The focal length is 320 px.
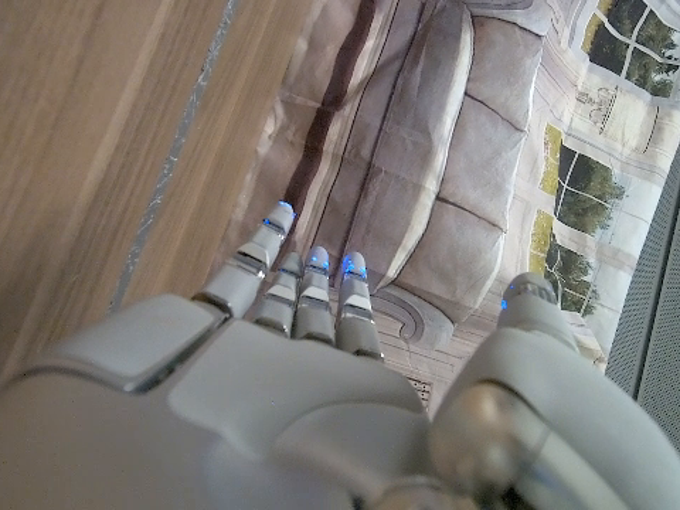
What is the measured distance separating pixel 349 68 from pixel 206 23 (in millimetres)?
359

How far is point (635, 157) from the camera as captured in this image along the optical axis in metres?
0.679

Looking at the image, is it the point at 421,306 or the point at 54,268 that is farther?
the point at 421,306

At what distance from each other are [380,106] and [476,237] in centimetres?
25.9

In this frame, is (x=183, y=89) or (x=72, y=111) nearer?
(x=72, y=111)

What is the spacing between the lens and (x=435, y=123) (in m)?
0.534

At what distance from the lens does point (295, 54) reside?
1.826ft

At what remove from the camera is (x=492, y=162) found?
56.3cm

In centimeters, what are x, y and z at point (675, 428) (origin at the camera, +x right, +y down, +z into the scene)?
(111.6, 53.5, 100.8)

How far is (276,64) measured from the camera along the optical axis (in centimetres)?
48.5

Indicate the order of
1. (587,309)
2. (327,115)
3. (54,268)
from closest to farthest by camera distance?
(54,268), (327,115), (587,309)

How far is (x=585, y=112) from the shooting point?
68.3 centimetres

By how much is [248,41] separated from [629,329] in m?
1.552

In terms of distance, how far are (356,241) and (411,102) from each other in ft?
0.792

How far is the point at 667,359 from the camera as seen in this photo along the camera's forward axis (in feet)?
3.540

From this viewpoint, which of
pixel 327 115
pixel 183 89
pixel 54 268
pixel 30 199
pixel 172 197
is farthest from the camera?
pixel 327 115

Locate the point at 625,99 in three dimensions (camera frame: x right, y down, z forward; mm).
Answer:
(627, -313, 690)

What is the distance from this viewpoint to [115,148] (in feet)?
0.650

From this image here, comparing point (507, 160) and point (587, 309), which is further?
point (587, 309)

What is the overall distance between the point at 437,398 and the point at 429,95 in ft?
1.637

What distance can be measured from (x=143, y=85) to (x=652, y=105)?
0.973 m

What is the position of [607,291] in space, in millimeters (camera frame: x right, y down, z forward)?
(567, 72, 655)

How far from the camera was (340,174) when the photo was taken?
520mm
